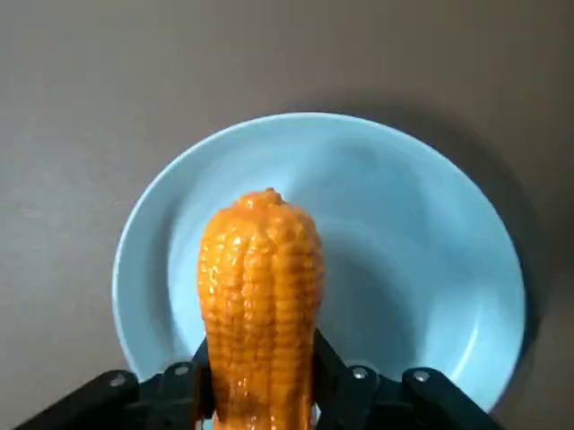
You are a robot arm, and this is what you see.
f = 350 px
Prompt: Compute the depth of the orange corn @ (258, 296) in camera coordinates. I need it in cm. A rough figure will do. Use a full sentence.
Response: From the viewpoint of this photo, the orange corn @ (258, 296) is 11 centimetres away.

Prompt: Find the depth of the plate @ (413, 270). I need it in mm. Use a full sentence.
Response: The plate @ (413, 270) sits 162 millimetres from the camera.

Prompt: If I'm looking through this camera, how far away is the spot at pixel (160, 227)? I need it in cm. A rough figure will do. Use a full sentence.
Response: The spot at pixel (160, 227) has a depth from the camera of 17 centimetres.

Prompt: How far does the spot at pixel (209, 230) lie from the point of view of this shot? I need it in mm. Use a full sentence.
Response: Seen from the camera, the spot at pixel (209, 230) lies at a depth of 118 millimetres.

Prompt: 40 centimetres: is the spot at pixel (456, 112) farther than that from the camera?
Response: No

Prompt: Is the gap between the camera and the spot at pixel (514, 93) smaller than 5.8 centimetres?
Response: No

